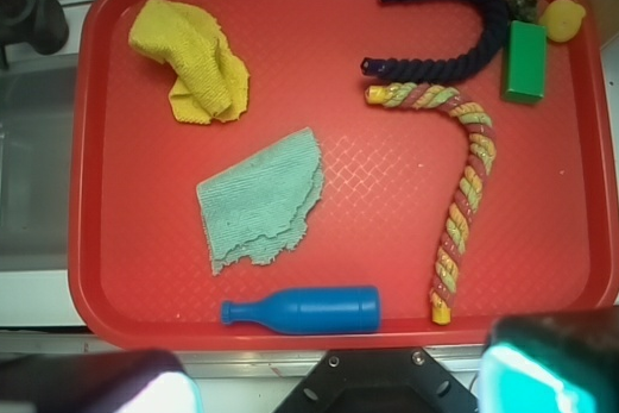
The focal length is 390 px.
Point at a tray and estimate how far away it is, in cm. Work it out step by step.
Pixel: (301, 17)
Endpoints: (73, 159), (611, 144)
Size in the image = sqrt((611 - 73)^2 + (159 - 144)^2) = 538 px
Actual size: about 41.4 cm
Distance from the camera = focal length * actual size / size in the image = 390 * 41.4 / 538 = 30.0 cm
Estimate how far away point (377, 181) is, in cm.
30.0
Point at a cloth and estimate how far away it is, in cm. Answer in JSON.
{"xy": [175, 33], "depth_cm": 25.9}
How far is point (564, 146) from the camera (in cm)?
31.1
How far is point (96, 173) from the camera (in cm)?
28.8
